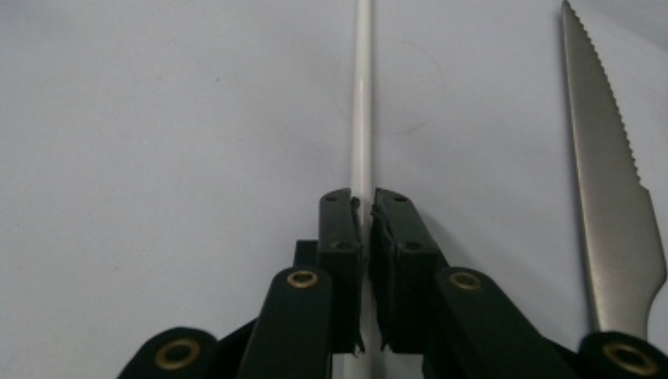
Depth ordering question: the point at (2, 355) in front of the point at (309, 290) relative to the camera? No.
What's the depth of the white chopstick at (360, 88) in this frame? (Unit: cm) About 13 cm.
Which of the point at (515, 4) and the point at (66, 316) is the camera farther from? The point at (515, 4).
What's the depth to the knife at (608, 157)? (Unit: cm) About 12 cm.
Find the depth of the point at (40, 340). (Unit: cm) About 11 cm.
